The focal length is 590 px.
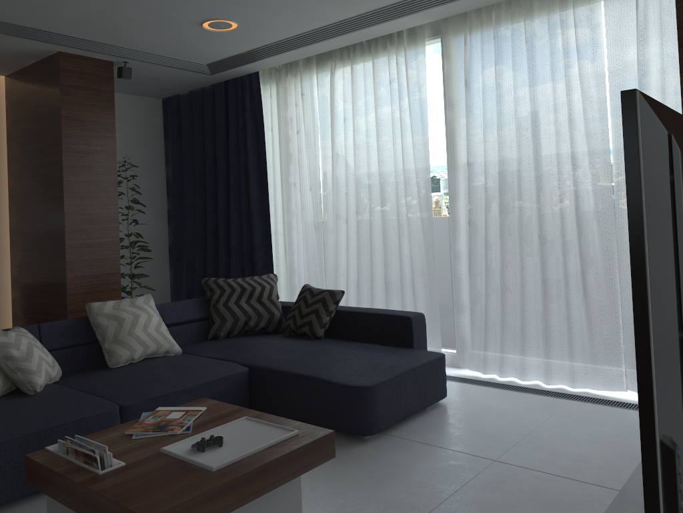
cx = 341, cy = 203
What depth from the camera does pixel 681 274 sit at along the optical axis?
0.75 meters

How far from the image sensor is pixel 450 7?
4015 millimetres

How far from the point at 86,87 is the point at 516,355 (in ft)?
12.7

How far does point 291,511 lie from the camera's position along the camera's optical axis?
2189 millimetres

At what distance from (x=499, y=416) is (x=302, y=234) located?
2539 mm

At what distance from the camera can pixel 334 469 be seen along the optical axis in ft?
8.86

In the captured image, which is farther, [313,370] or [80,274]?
[80,274]

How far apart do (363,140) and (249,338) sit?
1.83 m

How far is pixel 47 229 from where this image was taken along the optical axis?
4.76 metres

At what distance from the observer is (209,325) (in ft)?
14.3

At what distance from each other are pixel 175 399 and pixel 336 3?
2590mm

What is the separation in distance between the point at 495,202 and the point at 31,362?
2999 millimetres

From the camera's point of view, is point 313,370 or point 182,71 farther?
point 182,71

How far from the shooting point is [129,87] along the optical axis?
19.3ft

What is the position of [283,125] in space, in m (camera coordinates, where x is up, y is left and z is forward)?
(0.71, 0.54, 5.40)

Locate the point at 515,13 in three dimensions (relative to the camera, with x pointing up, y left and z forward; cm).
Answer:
(128, -118, 397)

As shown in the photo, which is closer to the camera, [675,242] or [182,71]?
[675,242]

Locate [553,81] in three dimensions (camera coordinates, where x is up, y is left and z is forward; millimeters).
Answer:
(781, -1358, 3778)

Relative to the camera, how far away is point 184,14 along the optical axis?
3.93 meters

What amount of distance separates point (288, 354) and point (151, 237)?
3.23m

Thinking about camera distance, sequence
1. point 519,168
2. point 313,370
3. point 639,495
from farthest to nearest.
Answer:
point 519,168 > point 313,370 > point 639,495

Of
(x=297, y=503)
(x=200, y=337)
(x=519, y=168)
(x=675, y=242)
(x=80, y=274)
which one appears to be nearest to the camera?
(x=675, y=242)

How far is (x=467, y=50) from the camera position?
415 centimetres
